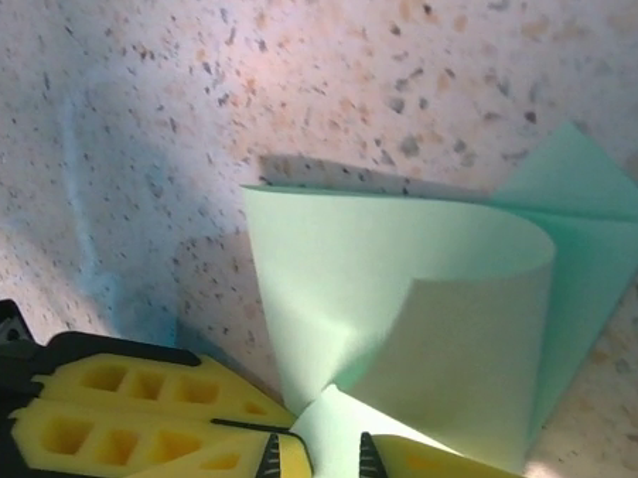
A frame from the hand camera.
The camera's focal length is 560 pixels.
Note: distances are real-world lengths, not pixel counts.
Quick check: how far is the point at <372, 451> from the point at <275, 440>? 1.6cm.
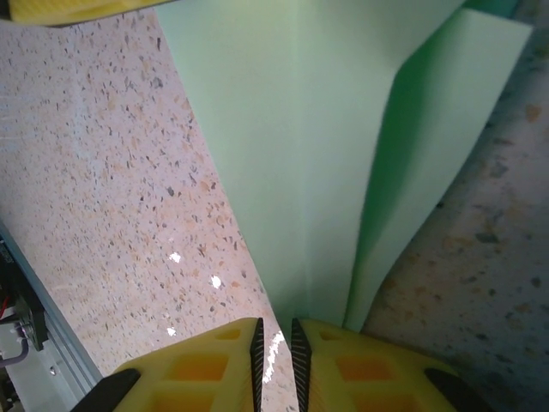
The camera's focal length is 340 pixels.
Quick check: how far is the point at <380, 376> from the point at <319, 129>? 5.1cm.
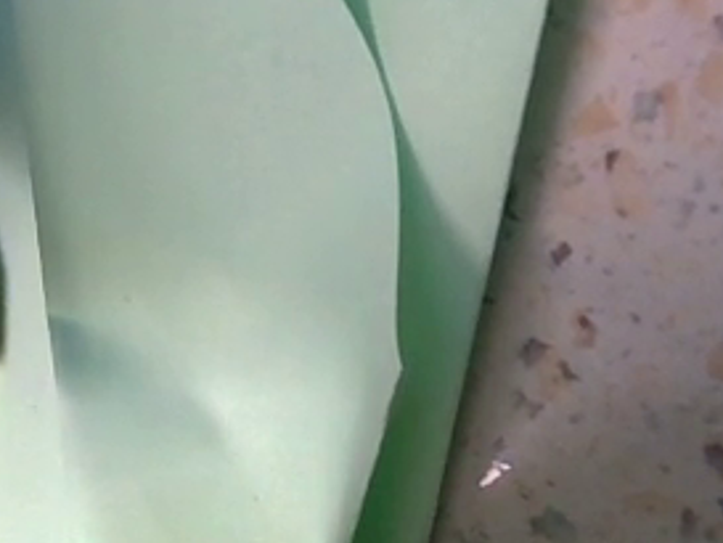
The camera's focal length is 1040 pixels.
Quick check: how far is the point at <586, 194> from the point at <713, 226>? 0.9cm.
